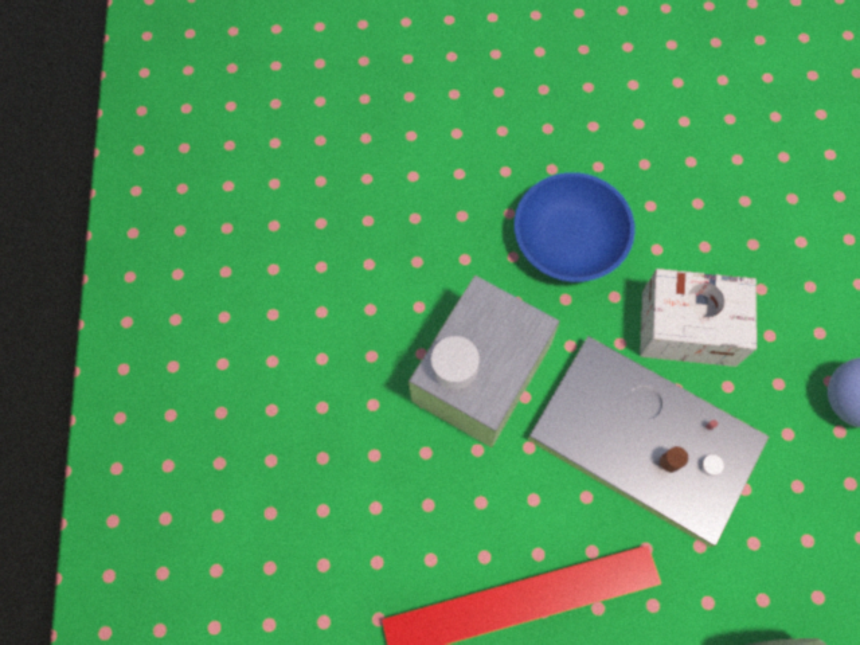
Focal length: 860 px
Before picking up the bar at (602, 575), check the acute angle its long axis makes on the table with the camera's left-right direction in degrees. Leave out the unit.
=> 15
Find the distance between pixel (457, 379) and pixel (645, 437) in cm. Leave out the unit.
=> 12.8
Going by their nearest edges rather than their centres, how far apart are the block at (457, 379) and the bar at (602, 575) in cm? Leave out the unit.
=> 8.0
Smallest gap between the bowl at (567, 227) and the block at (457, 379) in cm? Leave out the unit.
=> 3.4
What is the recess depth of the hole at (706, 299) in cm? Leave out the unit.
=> 1.9
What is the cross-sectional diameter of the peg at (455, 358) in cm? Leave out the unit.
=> 2.7
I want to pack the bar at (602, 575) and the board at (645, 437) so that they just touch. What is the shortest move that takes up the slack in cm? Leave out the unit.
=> 2.0
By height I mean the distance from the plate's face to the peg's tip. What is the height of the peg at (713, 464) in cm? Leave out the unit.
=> 0.7
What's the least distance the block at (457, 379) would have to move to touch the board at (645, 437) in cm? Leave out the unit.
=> 1.7
